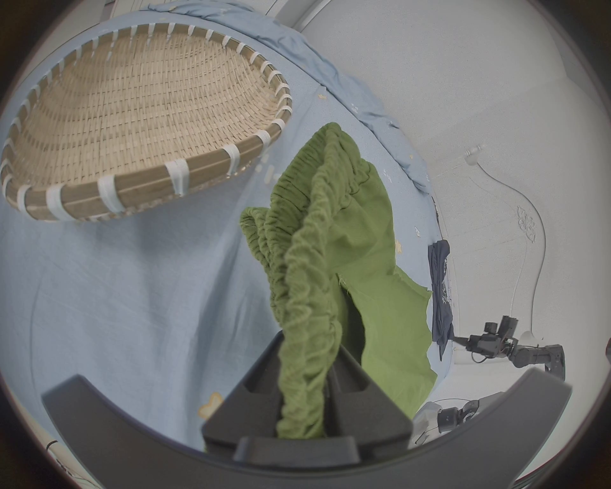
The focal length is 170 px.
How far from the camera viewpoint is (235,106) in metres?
0.162

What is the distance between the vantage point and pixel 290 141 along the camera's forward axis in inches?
8.75

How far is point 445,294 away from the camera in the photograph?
0.611 meters

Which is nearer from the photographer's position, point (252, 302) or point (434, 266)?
point (252, 302)

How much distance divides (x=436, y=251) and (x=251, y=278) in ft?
2.496

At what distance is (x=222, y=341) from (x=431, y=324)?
59.4 centimetres

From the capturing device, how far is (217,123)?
0.152m

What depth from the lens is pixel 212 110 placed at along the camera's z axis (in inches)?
5.86

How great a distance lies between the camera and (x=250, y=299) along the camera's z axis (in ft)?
0.445

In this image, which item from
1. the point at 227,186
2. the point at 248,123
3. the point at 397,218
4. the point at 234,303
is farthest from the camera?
the point at 397,218

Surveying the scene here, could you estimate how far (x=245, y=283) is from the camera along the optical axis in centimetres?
13.7

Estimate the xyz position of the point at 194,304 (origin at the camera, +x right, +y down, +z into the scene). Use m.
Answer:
(-0.084, 0.045, 0.107)

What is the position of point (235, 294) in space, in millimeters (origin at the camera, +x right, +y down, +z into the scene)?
(-58, 42, 129)

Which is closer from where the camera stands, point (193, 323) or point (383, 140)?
point (193, 323)

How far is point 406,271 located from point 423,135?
1.761 meters

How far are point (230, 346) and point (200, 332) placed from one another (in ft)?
0.087

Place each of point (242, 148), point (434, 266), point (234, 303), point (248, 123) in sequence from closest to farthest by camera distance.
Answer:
1. point (242, 148)
2. point (234, 303)
3. point (248, 123)
4. point (434, 266)

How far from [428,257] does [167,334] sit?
0.727 metres

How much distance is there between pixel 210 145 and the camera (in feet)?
0.472

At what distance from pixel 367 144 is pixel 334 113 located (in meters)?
0.142

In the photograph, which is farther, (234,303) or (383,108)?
(383,108)

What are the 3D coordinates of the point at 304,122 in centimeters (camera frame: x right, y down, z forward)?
(-0.1, -22.7, 26.4)

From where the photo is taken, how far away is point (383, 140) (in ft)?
1.833
